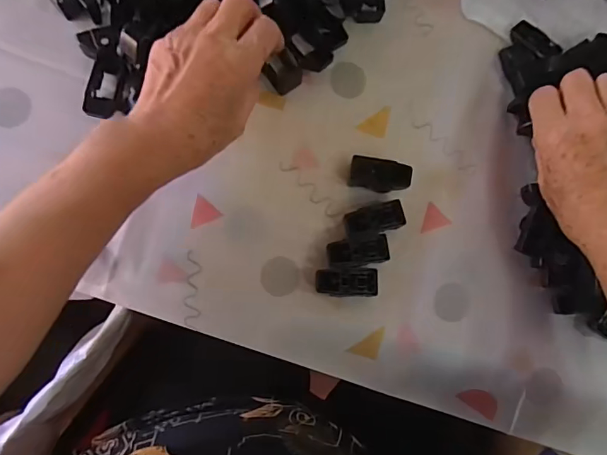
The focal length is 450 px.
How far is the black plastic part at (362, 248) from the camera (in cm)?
36.3
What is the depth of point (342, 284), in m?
0.35
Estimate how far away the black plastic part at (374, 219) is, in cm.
36.7
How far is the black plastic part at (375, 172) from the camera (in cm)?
37.1
